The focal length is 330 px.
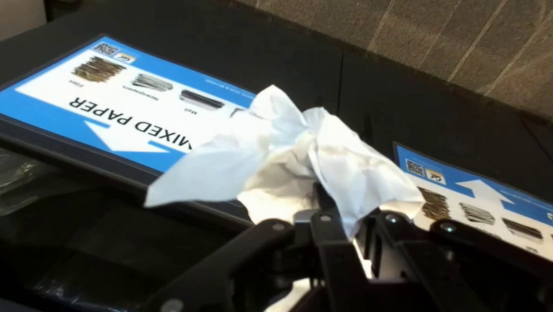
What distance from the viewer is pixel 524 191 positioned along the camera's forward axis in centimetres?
53.5

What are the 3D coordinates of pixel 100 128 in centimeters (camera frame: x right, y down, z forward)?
(-18.5, -2.9, 35.4)

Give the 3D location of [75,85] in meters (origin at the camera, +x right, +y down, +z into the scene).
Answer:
(-0.235, -0.083, 0.393)

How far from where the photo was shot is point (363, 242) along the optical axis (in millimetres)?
141

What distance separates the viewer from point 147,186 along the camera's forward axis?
321 millimetres

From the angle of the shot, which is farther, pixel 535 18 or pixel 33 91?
pixel 535 18

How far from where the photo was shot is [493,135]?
2.211 feet

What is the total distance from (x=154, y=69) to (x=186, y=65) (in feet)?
0.17

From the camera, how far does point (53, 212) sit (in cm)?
42.7

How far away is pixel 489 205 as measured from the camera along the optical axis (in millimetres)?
473

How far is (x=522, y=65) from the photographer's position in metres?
0.82

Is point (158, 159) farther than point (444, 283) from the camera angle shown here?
Yes

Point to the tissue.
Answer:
(278, 160)

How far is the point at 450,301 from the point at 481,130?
2.335 feet

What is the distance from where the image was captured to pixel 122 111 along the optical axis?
0.38 meters

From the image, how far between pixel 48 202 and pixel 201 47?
0.32 meters

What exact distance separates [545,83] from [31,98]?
1.06 meters

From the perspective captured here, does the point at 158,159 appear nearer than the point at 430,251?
No
